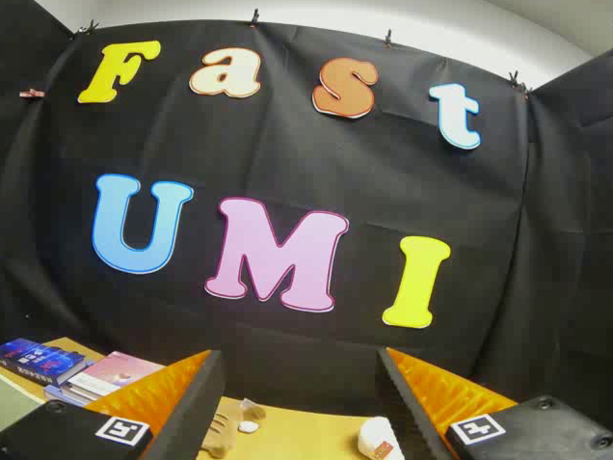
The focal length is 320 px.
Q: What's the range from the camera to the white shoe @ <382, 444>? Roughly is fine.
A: 17 inches
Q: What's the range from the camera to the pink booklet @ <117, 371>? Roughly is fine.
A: 23 inches
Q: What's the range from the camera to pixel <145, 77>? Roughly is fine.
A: 37 inches
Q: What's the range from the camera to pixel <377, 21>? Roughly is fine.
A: 42 inches
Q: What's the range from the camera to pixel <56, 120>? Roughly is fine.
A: 35 inches
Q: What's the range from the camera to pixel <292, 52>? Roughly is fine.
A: 38 inches
